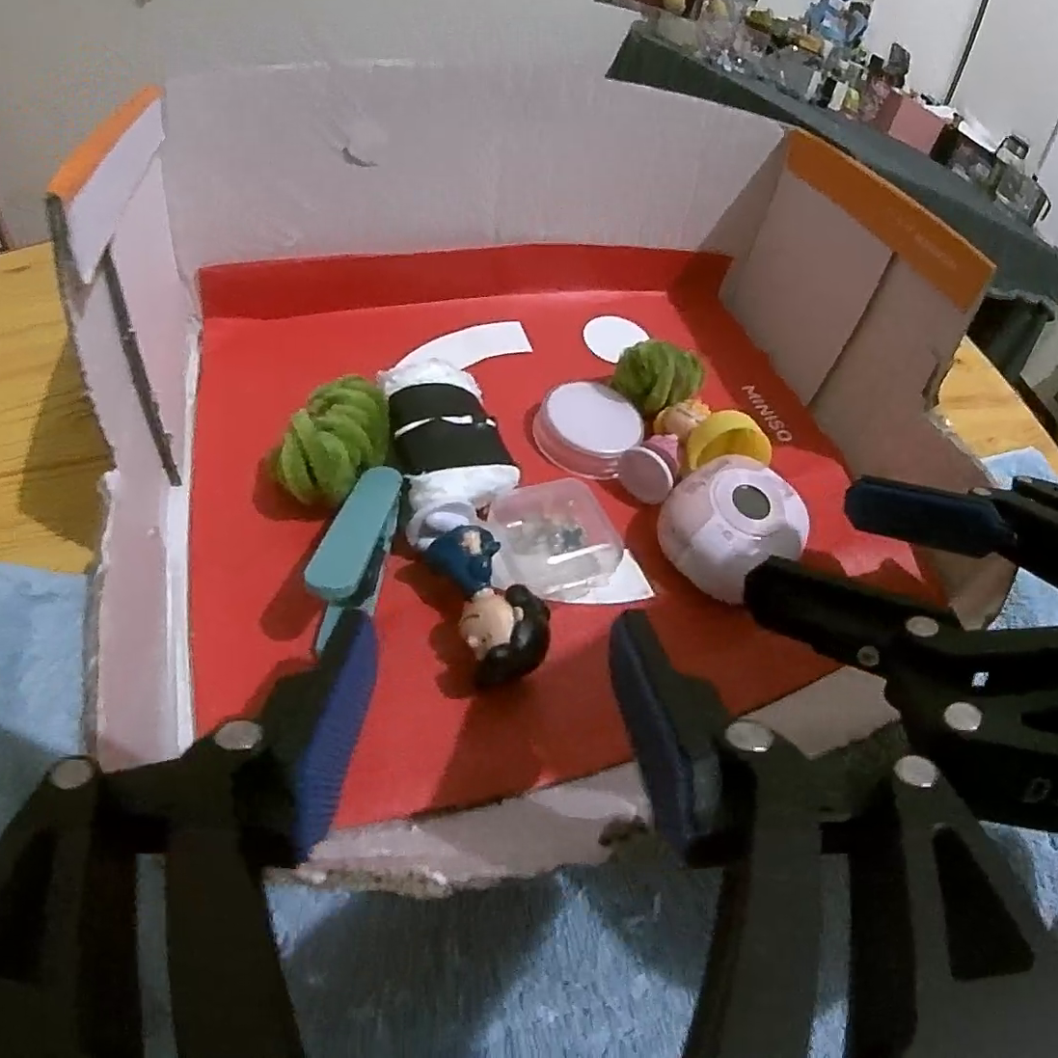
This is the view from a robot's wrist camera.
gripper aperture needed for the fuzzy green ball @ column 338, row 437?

That'd be about 2.6 cm.

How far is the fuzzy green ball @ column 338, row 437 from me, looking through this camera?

16.7 cm from the camera.

